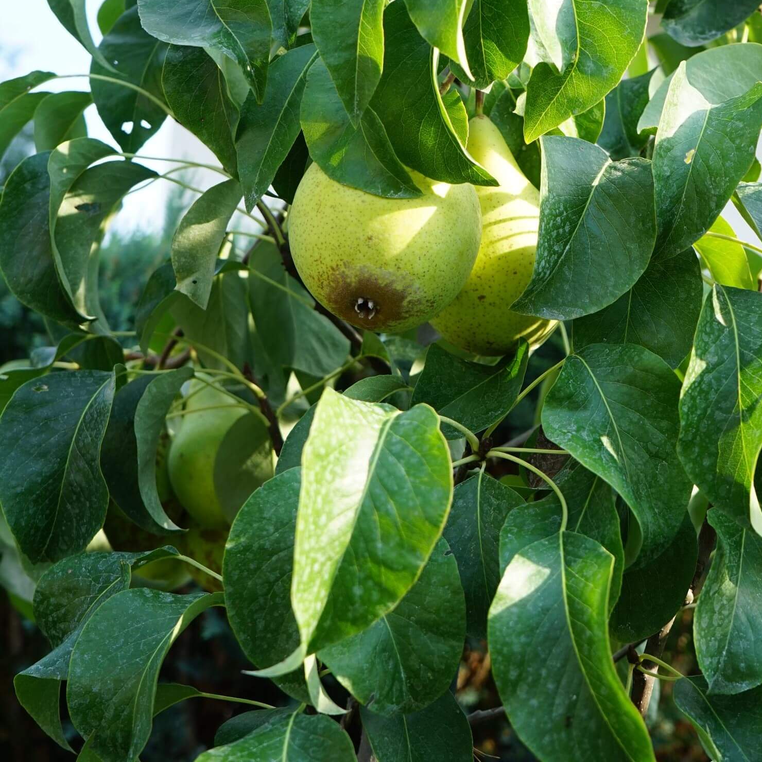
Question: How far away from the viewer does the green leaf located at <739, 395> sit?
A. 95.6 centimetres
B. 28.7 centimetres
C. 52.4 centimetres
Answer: C. 52.4 centimetres

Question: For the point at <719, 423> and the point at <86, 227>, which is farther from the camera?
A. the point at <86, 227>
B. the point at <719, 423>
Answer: A. the point at <86, 227>

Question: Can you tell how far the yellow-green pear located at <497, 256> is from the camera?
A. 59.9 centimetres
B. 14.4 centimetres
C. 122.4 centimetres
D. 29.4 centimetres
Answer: A. 59.9 centimetres

